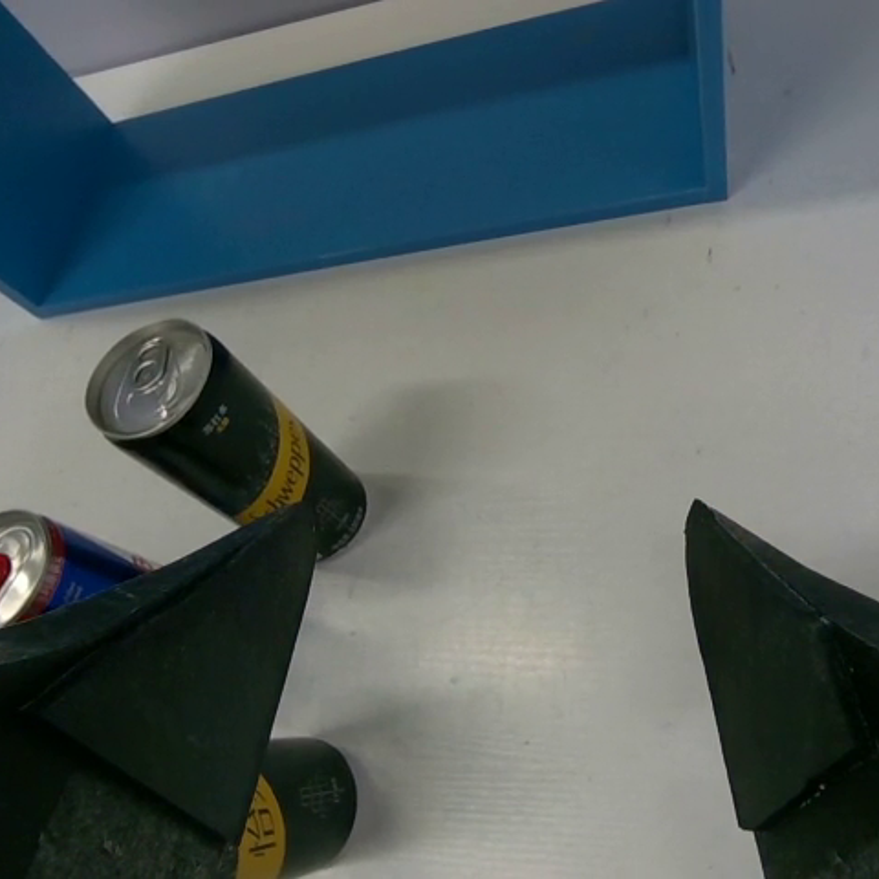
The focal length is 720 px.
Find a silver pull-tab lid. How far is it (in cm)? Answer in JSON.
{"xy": [147, 383], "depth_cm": 27.0}
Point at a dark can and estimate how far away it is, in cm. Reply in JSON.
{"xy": [301, 815], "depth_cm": 28.0}
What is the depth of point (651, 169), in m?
0.431
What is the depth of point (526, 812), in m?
0.305
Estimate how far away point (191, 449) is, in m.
0.272
